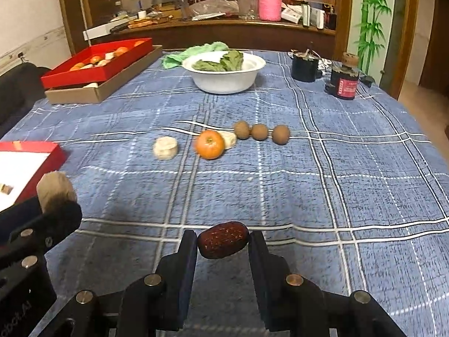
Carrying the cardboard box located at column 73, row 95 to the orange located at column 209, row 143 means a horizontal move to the right in the frame.
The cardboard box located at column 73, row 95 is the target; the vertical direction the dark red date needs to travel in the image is up.
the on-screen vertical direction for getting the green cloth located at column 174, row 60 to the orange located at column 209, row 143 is down
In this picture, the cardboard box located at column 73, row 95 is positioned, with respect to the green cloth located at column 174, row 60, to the left.
